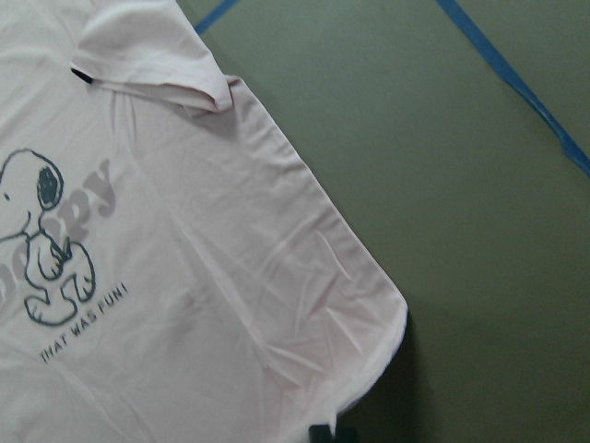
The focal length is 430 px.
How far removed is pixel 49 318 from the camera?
376mm

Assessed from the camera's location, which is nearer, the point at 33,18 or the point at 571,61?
the point at 571,61

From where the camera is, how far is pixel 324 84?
0.331 m

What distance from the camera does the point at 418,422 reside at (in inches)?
11.40

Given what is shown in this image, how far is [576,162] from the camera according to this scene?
0.902 feet

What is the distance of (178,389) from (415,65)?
1.006 ft

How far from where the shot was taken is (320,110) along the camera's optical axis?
331mm

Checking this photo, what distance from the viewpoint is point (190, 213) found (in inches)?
13.60

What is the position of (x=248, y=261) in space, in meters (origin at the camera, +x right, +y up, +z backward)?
(-0.037, -0.032, -0.331)

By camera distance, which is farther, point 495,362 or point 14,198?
point 14,198

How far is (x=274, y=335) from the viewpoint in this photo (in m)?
0.321

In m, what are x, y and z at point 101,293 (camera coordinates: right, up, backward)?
(-0.164, -0.062, -0.360)

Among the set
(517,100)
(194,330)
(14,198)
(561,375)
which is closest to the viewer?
(561,375)

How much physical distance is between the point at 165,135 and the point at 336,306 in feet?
0.650

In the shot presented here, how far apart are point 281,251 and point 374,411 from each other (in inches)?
5.15

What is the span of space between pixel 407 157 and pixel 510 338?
0.140 m

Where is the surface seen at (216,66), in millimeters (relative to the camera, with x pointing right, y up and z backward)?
(-63, 121, -338)

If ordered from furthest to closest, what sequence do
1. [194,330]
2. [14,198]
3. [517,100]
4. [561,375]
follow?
[14,198], [194,330], [517,100], [561,375]

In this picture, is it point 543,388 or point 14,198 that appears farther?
point 14,198

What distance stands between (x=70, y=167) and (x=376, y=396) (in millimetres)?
319

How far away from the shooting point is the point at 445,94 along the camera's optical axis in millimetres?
304

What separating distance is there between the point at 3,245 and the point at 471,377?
409 mm

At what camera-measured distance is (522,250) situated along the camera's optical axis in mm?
281
